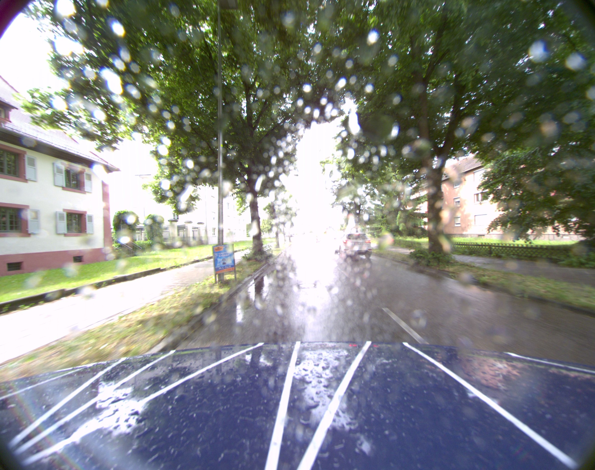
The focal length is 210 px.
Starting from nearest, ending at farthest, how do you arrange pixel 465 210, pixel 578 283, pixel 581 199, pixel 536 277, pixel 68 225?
pixel 578 283 < pixel 536 277 < pixel 581 199 < pixel 68 225 < pixel 465 210

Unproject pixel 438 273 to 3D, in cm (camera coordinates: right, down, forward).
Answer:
(535, 139, 802)

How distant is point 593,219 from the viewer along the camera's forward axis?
7831 millimetres

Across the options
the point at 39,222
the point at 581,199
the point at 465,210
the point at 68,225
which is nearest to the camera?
the point at 581,199

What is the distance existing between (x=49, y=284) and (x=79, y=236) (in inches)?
353

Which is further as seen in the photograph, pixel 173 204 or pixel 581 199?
pixel 173 204

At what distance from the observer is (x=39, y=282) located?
799cm

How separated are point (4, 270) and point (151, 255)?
24.9ft

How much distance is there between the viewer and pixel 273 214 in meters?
22.4

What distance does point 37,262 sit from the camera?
1184 centimetres

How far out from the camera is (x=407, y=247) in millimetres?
18826

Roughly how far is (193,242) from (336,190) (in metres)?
20.6

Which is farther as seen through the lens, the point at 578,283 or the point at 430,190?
the point at 430,190

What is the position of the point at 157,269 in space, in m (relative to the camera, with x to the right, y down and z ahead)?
(-7.05, 1.62, 10.46)

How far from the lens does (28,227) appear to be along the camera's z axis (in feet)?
37.8

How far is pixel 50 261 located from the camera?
12443mm

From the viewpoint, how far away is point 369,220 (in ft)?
72.6

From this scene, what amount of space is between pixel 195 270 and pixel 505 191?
1815 centimetres

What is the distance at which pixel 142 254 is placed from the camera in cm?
1870

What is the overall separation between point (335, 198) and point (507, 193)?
42.9 feet

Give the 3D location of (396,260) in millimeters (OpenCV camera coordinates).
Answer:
(5517, 1306, 11783)

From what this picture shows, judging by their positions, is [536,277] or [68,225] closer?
[536,277]

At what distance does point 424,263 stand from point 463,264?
145cm
